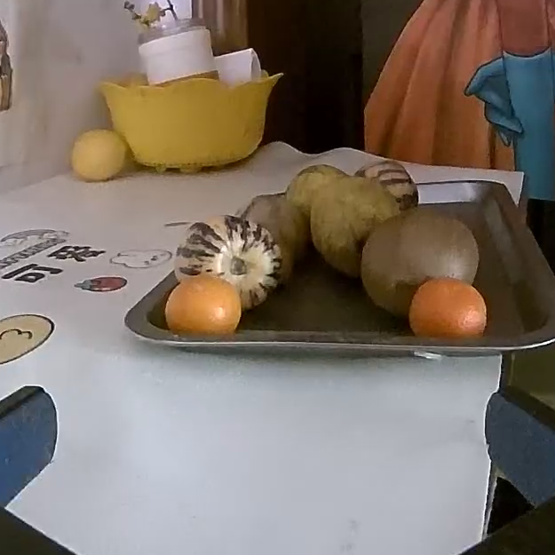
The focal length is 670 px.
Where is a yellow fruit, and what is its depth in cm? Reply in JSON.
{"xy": [98, 154], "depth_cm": 68.2}
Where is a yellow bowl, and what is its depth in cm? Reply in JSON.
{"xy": [186, 119], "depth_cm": 67.9}
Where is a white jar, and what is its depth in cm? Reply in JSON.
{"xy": [173, 52], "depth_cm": 69.7}
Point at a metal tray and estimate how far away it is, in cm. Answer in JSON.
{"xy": [520, 261], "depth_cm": 35.2}
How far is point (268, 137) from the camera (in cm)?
90.1
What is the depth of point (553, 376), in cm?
76.9
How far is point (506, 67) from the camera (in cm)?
90.2
